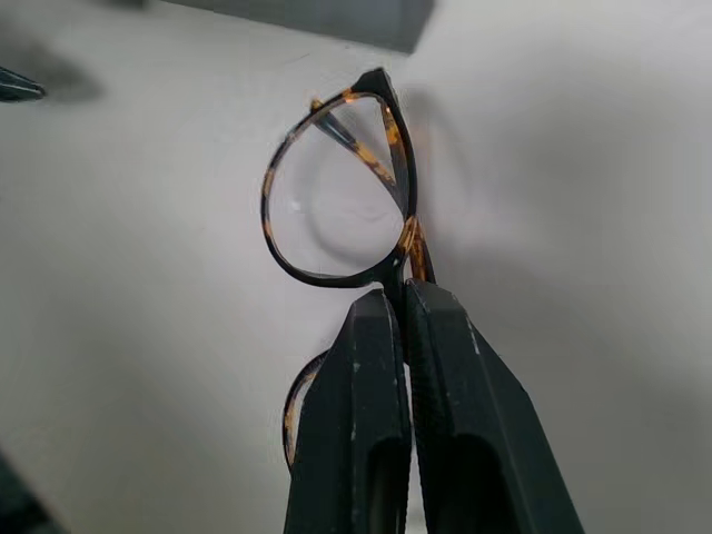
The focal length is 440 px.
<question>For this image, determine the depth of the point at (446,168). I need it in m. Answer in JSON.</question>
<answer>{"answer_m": 0.130}</answer>
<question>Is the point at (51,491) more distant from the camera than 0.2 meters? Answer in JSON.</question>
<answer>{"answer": false}</answer>
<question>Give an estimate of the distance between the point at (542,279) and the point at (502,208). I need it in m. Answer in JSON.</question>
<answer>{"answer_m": 0.023}</answer>
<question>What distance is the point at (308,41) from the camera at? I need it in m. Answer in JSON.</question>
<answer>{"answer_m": 0.158}</answer>
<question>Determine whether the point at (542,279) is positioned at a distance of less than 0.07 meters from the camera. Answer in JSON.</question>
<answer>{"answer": false}</answer>
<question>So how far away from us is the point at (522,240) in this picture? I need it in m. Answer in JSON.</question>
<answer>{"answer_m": 0.121}</answer>
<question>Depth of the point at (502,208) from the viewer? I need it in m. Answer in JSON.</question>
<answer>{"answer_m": 0.124}</answer>
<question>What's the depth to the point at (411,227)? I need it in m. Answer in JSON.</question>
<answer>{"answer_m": 0.108}</answer>
